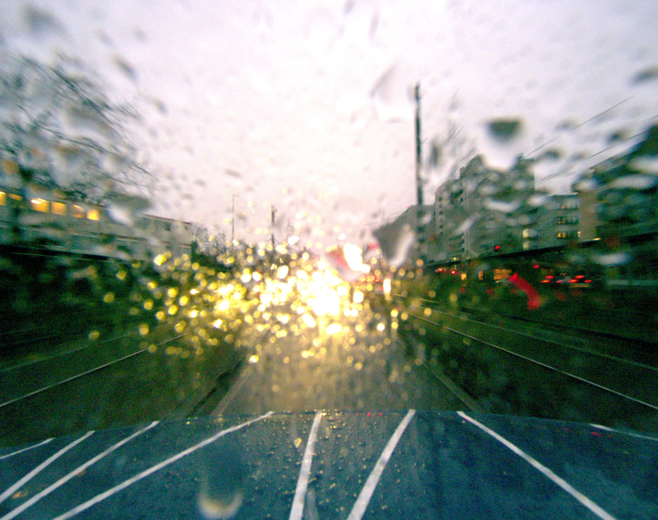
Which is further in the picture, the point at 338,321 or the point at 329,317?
the point at 329,317

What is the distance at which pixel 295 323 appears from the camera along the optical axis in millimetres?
8938

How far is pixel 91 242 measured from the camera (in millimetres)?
25133

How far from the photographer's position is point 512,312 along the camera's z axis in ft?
31.0

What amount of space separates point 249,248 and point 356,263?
73.7ft

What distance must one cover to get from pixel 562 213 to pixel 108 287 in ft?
288

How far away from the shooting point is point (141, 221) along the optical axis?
29.3 metres

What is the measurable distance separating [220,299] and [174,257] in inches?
1171

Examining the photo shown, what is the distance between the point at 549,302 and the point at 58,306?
20959 millimetres

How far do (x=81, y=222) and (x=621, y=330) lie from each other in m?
34.8

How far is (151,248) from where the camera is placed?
30036mm

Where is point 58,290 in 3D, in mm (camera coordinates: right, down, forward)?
(-11390, 1302, 11078)

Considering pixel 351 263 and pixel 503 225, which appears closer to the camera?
pixel 351 263

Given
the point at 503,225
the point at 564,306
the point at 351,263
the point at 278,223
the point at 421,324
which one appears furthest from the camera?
the point at 503,225

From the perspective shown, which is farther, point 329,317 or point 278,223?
point 278,223

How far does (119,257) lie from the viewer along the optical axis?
2713 cm

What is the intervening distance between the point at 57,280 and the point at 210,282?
31.6 ft

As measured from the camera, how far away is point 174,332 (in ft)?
14.8

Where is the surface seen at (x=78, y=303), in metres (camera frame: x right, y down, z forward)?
(-11.38, 1.98, 11.98)

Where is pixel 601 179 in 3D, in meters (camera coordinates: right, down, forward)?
(36.70, -10.69, 38.77)

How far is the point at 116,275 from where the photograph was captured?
46.7 feet

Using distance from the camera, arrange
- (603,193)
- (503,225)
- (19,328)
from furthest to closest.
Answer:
(503,225)
(603,193)
(19,328)

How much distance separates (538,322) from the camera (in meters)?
6.96
